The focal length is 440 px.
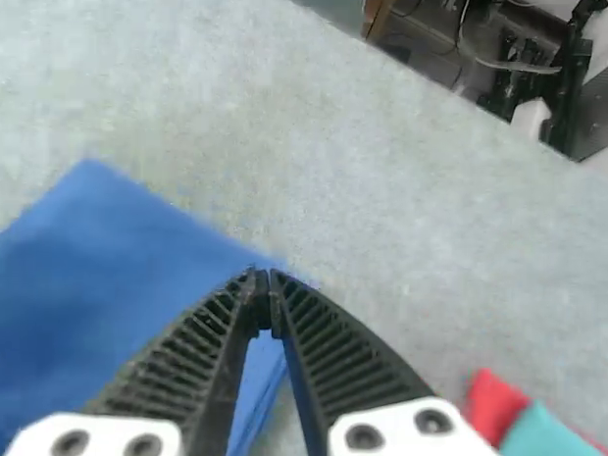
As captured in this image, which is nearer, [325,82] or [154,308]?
[154,308]

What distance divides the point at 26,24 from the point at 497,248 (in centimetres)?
35.7

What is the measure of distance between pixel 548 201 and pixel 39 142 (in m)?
0.35

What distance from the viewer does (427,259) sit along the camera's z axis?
298mm

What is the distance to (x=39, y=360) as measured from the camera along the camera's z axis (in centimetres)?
22.3

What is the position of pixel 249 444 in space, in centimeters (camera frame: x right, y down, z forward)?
(-2.8, 11.2, 23.3)

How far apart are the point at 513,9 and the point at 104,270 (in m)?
1.37

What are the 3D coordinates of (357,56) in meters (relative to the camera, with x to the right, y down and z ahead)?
(0.042, -0.135, 0.350)

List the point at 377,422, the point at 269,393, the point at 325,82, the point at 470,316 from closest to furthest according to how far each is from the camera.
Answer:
1. the point at 377,422
2. the point at 269,393
3. the point at 470,316
4. the point at 325,82

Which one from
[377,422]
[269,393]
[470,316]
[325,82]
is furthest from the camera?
[325,82]

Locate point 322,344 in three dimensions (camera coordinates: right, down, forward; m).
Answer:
(0.004, 0.027, 0.104)

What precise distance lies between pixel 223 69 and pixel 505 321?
0.850ft

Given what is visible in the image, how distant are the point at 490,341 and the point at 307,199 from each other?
0.485 ft

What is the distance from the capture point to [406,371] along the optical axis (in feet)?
0.30

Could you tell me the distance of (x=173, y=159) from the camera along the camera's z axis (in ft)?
0.94

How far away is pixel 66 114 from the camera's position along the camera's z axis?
28.0 centimetres

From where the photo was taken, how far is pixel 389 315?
0.28 metres

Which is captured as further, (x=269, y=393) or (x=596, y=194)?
(x=596, y=194)

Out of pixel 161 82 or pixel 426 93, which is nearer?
pixel 161 82

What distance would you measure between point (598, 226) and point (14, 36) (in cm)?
43.6

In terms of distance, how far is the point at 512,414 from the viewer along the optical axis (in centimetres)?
26.0

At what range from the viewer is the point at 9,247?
0.24 m

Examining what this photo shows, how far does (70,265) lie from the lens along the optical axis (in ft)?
0.80
